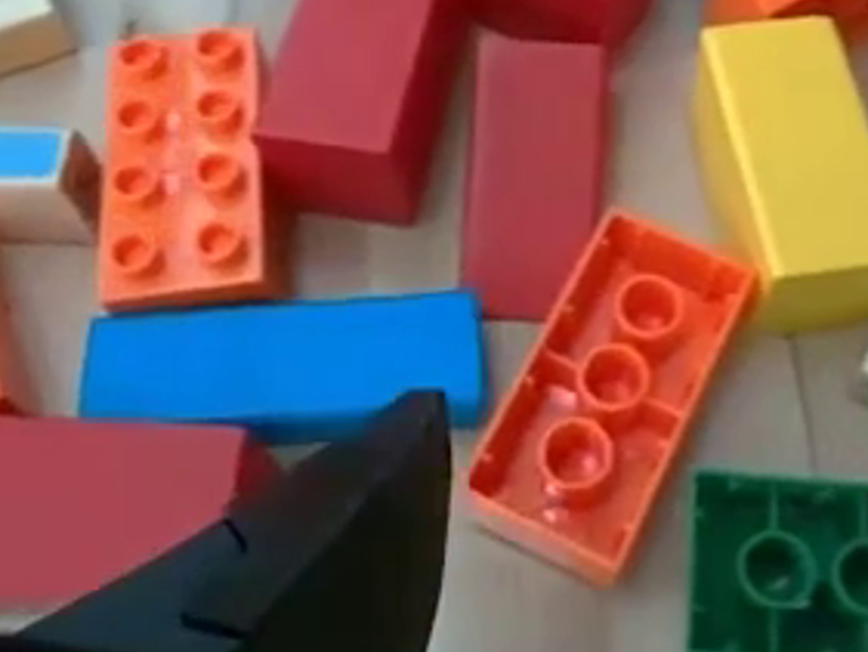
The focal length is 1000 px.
If x runs from the photo's left edge rightward, is the yellow brick at (795, 168)'s x minus the upturned orange brick at (613, 390)'s x negative?
no
If the screen darkens row by row starting at the bottom, which of the yellow brick at (795, 168) or the small green brick at (820, 573) goes dark first?
the small green brick
In a copy of this image mirrored top-to-bottom, is the upturned orange brick at (613, 390) to the right or left of the yellow brick at (795, 168)?
left
If each object's y is its pixel distance from the top edge of the image, which is nearer zero, the yellow brick at (795, 168) or the small green brick at (820, 573)?
the yellow brick
Suppose the small green brick at (820, 573) gets bumped rightward in the photo. Does that move it toward the centre?
no
